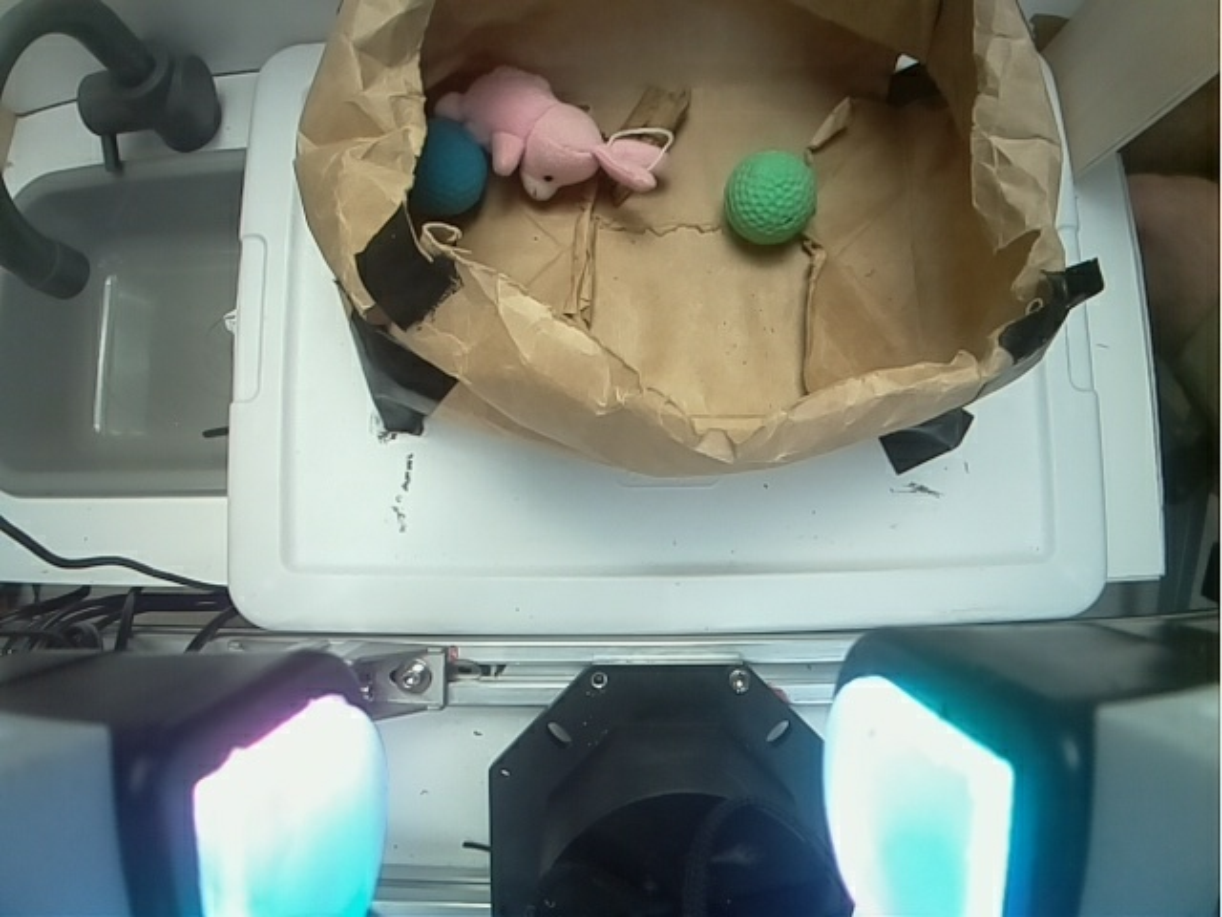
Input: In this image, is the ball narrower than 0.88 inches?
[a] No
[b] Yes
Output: a
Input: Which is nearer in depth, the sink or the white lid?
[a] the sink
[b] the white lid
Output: b
